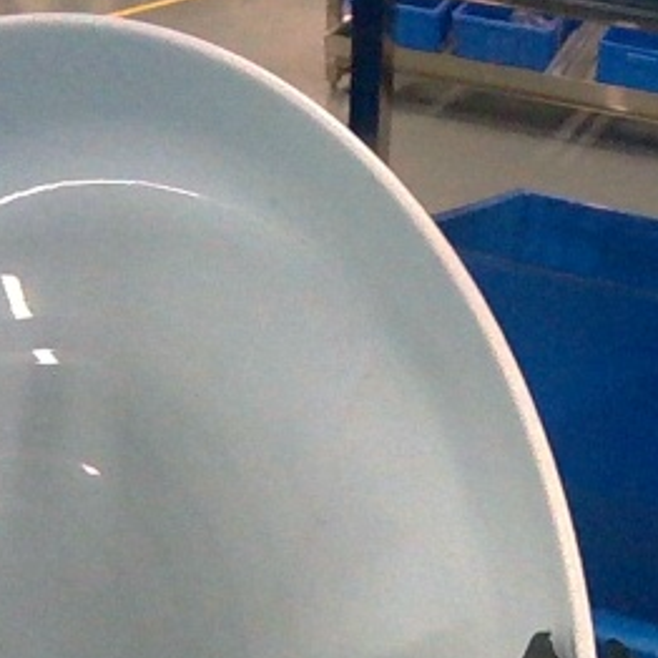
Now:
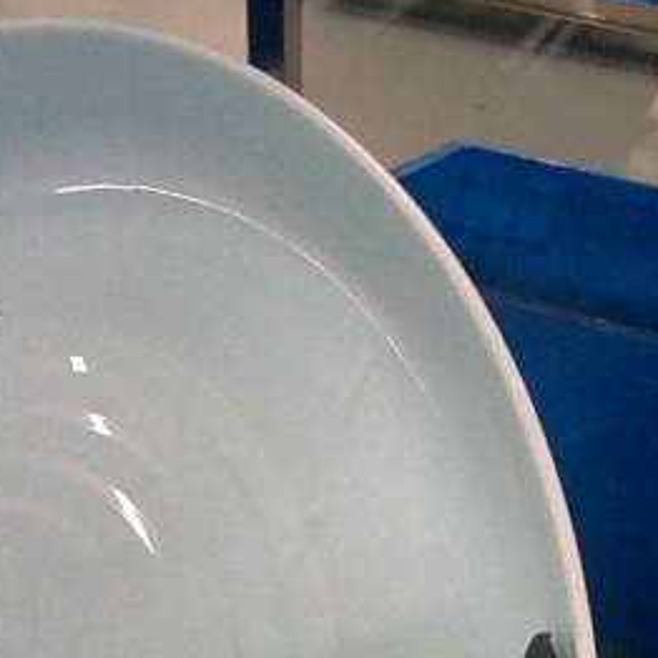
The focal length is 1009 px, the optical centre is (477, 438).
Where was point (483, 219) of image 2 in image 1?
[538, 255]
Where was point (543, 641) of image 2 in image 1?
on the gripper
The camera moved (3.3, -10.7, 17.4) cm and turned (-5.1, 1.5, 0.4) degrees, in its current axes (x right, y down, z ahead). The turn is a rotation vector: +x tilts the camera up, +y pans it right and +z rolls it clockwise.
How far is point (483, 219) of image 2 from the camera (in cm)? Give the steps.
In image 1: (538, 255)
Lens distortion: small
Without the rotation = (538, 255) rotated by (5.1, -1.5, -0.4) degrees = (511, 160)
Disparity in y = 160 - 219 = -59 px
Pixels from centre = 160 - 438 = -278 px
Depth = (focal length × move down - pixels from centre × move ahead) / disparity = (1009 × (-10.7) - (-278) × 17.4) / (-59) = (-10796.3 - (-4837.2)) / (-59) = -5959.1 / (-59) = 101.0 cm
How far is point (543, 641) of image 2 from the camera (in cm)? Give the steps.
In image 1: it moves with the camera, so can't triangulate
Estimated depth ≈ 9.2 cm
